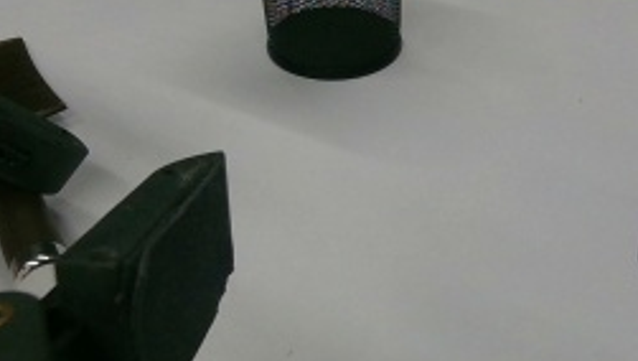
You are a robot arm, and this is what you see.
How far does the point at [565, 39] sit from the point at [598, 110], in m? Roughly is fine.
roughly 0.08 m
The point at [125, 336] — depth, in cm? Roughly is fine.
roughly 7 cm
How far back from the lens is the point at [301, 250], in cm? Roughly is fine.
roughly 22 cm
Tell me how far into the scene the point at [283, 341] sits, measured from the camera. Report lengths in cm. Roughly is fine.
roughly 19 cm
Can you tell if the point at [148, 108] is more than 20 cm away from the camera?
yes
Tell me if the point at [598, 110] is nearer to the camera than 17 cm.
no
